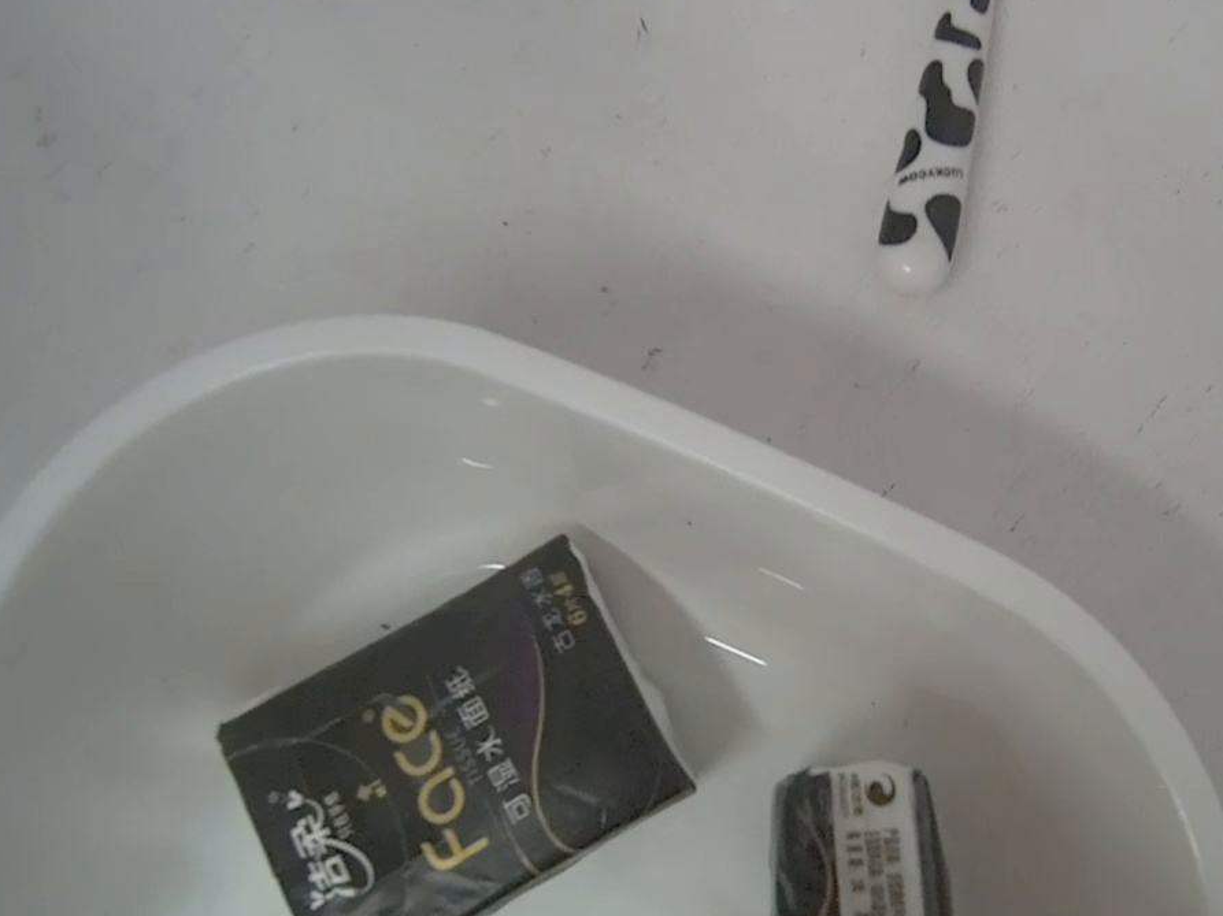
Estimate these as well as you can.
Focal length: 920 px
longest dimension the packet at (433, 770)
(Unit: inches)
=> 2.5
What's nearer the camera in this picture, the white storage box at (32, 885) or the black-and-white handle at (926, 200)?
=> white storage box
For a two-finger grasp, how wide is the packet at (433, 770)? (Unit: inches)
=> 1.8
